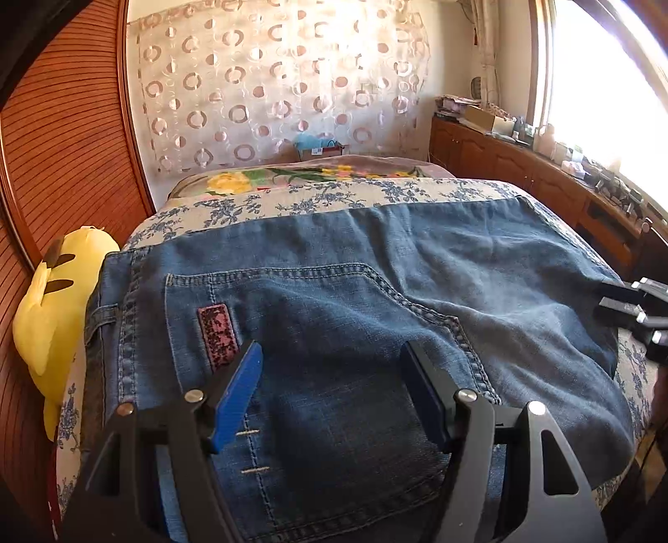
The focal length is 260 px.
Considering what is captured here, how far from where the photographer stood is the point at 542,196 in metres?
1.010

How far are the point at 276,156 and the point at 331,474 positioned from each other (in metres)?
2.027

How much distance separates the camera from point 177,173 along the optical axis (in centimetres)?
165.0

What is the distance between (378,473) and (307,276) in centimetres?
11.3

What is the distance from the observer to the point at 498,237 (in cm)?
22.6

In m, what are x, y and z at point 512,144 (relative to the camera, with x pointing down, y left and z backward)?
(-0.842, -1.143, -1.164)

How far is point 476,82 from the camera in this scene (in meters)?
1.470

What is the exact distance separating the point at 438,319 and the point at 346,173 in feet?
3.627

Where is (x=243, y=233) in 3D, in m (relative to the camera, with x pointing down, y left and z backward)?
(-0.030, 0.061, -0.166)

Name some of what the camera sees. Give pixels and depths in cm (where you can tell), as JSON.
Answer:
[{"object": "circle-patterned curtain", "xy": [276, 88], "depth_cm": 143.7}, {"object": "yellow plush toy", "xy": [46, 318]}, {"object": "low wooden cabinet", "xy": [514, 167], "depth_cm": 115.9}, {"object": "pants", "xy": [376, 293], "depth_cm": 15.7}, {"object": "bed", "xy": [439, 190], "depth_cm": 33.9}]

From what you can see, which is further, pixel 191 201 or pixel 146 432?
pixel 191 201

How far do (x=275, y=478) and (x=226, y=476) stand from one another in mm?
21

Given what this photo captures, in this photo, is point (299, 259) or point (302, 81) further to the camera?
point (302, 81)

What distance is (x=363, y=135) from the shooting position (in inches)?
70.77

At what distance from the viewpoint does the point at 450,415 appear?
0.209 ft

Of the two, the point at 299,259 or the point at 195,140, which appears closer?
the point at 299,259

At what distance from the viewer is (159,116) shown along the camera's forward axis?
1296 mm

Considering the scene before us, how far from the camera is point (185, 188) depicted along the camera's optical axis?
1.019 metres
